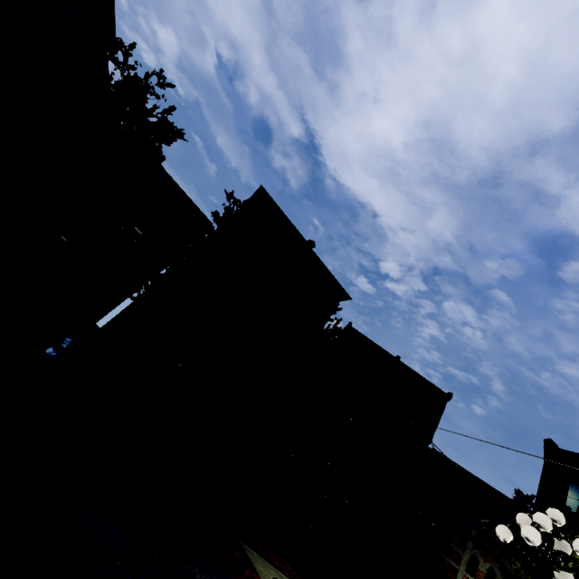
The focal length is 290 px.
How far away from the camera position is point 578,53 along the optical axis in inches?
3132

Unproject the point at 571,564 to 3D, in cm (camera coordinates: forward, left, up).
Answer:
(1472, -1433, -1401)

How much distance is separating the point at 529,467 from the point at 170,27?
15441cm

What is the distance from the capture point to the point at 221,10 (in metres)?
79.8

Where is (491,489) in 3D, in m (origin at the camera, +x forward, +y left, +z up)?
(20.50, -14.32, -14.19)

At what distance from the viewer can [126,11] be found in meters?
73.8

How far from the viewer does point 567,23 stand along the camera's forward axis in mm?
78375

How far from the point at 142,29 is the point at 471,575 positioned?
379 ft

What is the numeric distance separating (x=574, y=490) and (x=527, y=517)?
23.3m

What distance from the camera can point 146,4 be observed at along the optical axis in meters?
74.9

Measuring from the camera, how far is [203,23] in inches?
3142

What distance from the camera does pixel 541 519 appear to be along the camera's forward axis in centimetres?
466

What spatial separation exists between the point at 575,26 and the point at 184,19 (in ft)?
347

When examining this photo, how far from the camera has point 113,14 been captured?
19234mm

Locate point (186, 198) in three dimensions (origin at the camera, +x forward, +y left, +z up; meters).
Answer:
(18.91, 6.71, 5.94)

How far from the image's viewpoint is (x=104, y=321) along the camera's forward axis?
7806 cm
